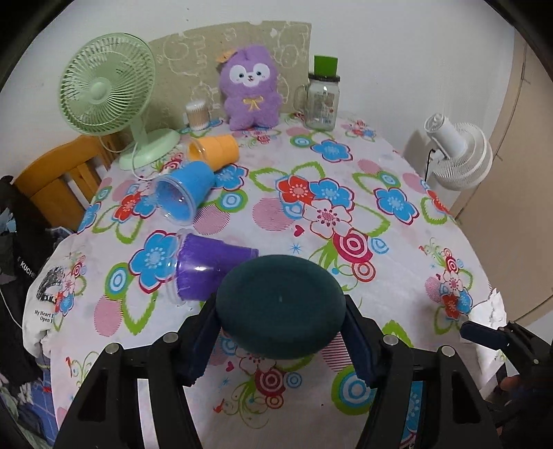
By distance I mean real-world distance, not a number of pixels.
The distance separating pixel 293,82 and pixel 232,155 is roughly 33.6 cm.
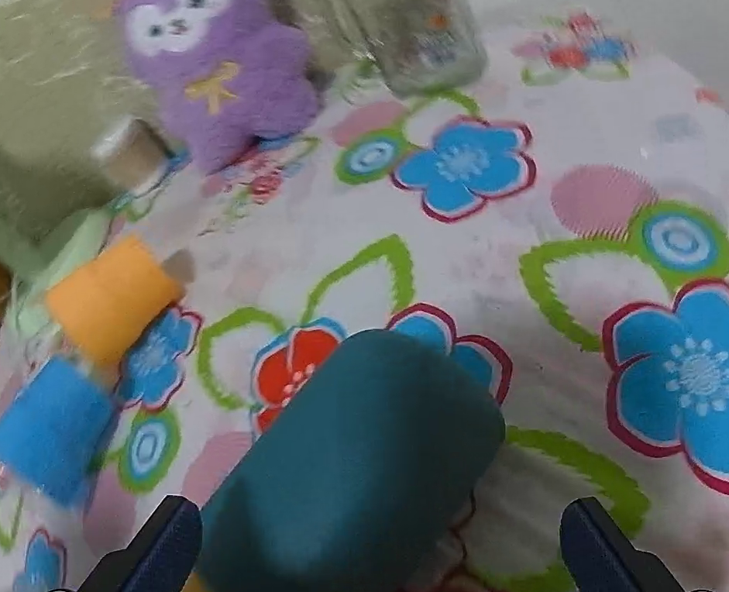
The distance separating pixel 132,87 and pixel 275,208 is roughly 26.5 cm.
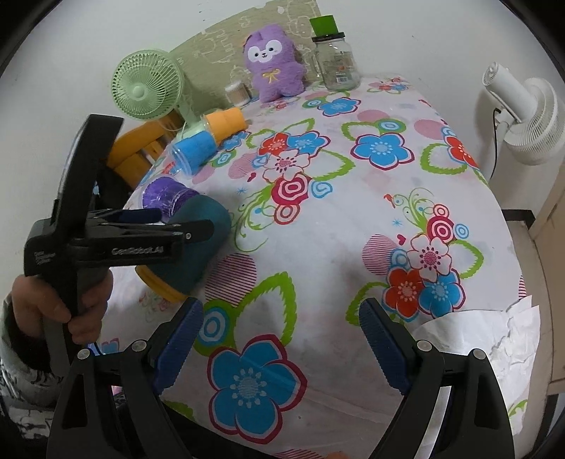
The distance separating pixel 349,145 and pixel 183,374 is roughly 32.8 cm.
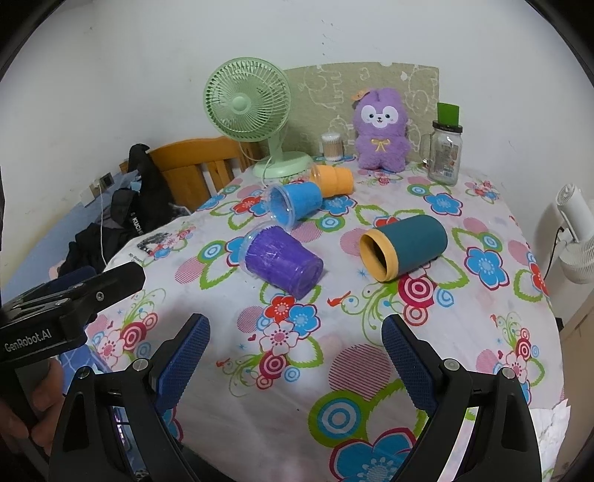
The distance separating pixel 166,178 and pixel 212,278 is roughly 88.5 cm.
